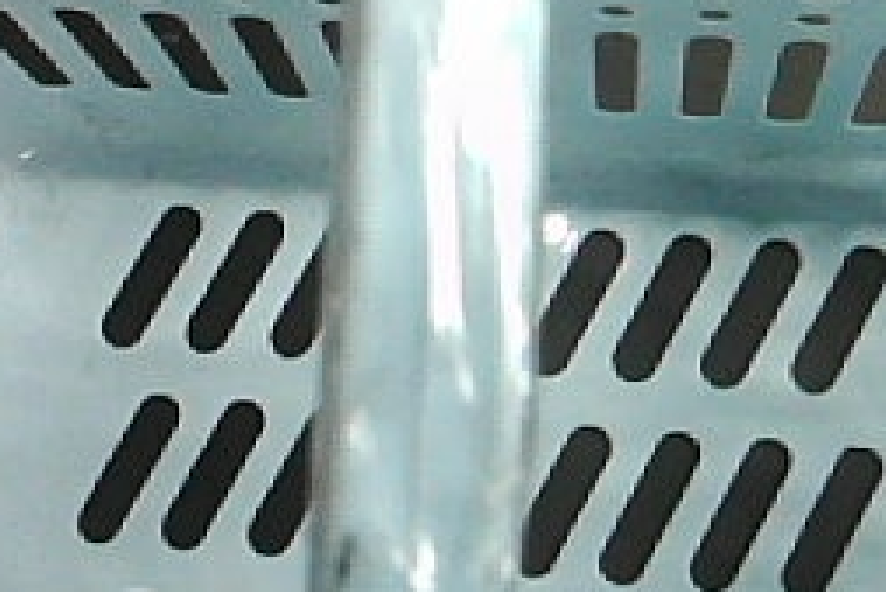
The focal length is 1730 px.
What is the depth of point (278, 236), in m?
0.367
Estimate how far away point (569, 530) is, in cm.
35.3
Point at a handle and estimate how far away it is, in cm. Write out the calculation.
Pixel: (435, 225)
Edges: (335, 306), (531, 317)
Apparent size = sqrt((531 - 335)^2 + (317 - 306)^2) = 196 px
Real size ≈ 1.2 cm
Distance = focal length * real size / apparent size = 1730 * 1.2 / 196 = 10.6 cm
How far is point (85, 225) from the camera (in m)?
0.374
